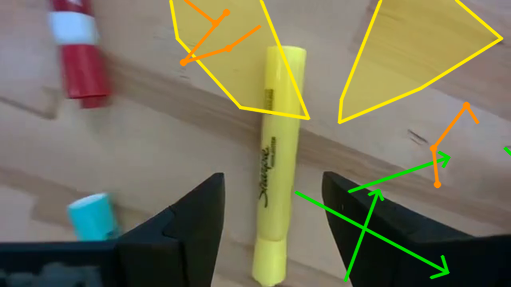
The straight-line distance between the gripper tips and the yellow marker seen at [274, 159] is 2 centimeters.
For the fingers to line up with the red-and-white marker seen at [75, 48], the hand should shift 9 centimeters left.
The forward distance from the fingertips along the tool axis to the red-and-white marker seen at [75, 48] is 3 centimeters.
